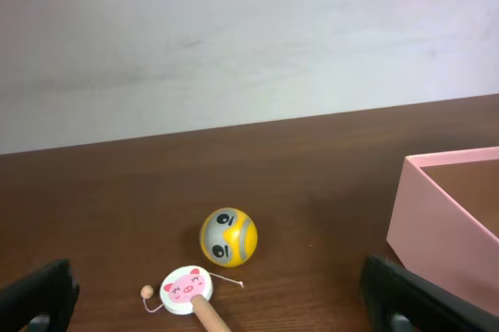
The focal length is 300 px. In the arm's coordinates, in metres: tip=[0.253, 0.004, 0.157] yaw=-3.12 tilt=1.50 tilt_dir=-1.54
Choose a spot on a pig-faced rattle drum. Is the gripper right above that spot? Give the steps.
Pig-faced rattle drum: pixel (186, 290)
Where the gripper would land: below the picture
Offset right in the picture ≈ -0.052 m
Offset up in the picture ≈ 0.119 m
Picture right, in the arm's axes = (cos(yaw), sin(yaw)) = (cos(-3.12), sin(-3.12)) = (-1.000, -0.022)
Picture up, in the arm's axes = (-sin(yaw), cos(yaw)) = (0.022, -1.000)
Move = offset right · picture right + offset up · picture up = -0.052 · (-1.000, -0.022) + 0.119 · (0.022, -1.000) = (0.055, -0.118) m
Target = tip + move = (0.253, 0.004) + (0.055, -0.118) = (0.308, -0.114) m
Distance to move = √(0.055² + (-0.118)²) = 0.130 m
Lined up (within 0.02 m)? 0.130 ≥ 0.02, so no
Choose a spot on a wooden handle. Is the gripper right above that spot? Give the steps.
Wooden handle: pixel (206, 317)
Where the gripper would land: below the picture
Offset right in the picture ≈ -0.031 m
Offset up in the picture ≈ 0.090 m
Picture right, in the arm's axes = (cos(yaw), sin(yaw)) = (cos(-3.12), sin(-3.12)) = (-1.000, -0.022)
Picture up, in the arm's axes = (-sin(yaw), cos(yaw)) = (0.022, -1.000)
Move = offset right · picture right + offset up · picture up = -0.031 · (-1.000, -0.022) + 0.090 · (0.022, -1.000) = (0.033, -0.089) m
Target = tip + move = (0.253, 0.004) + (0.033, -0.089) = (0.286, -0.085) m
Distance to move = √(0.033² + (-0.089)²) = 0.095 m
Lined up (within 0.02 m)? 0.095 ≥ 0.02, so no
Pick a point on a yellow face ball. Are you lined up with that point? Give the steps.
Yellow face ball: pixel (229, 230)
Where the gripper would land: below the picture
Offset right in the picture ≈ -0.007 m
Offset up in the picture ≈ 0.149 m
Picture right, in the arm's axes = (cos(yaw), sin(yaw)) = (cos(-3.12), sin(-3.12)) = (-1.000, -0.022)
Picture up, in the arm's axes = (-sin(yaw), cos(yaw)) = (0.022, -1.000)
Move = offset right · picture right + offset up · picture up = -0.007 · (-1.000, -0.022) + 0.149 · (0.022, -1.000) = (0.010, -0.149) m
Target = tip + move = (0.253, 0.004) + (0.010, -0.149) = (0.263, -0.145) m
Distance to move = √(0.010² + (-0.149)²) = 0.149 m
Lined up (within 0.02 m)? 0.149 ≥ 0.02, so no
